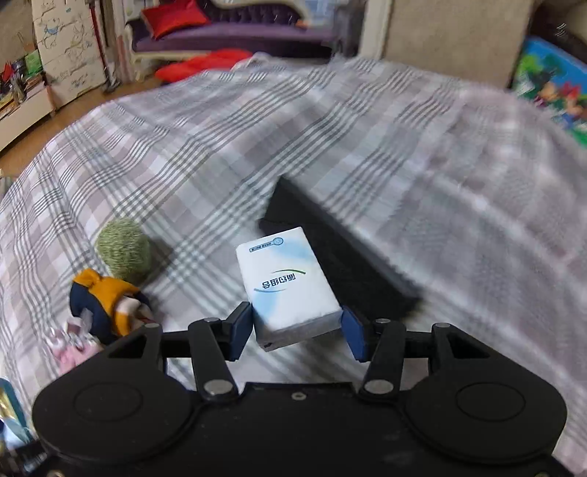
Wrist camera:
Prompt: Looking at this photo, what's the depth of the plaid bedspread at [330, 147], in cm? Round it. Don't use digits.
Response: Thirty-seven centimetres.

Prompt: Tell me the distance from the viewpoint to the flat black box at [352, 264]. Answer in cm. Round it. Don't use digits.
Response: Twenty centimetres.

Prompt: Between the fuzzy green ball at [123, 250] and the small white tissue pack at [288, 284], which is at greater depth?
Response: The fuzzy green ball.

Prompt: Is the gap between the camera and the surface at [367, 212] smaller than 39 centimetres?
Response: Yes.

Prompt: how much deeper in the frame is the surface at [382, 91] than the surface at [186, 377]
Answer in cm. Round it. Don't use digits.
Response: Twenty-one centimetres.

